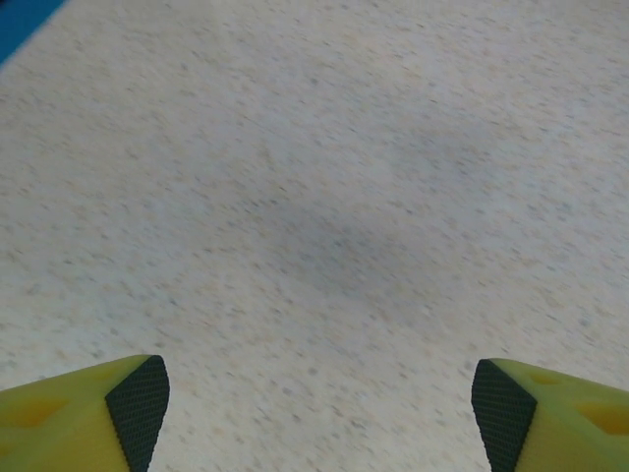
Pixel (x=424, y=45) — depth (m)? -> Roughly 0.327 metres
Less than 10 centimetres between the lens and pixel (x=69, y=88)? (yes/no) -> No
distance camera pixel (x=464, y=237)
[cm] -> Roughly 26.4 centimetres
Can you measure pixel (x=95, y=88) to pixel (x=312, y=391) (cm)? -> Roughly 27.2 centimetres
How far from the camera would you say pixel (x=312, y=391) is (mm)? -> Roughly 223 millimetres
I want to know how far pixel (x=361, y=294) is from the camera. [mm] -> Roughly 246 millimetres
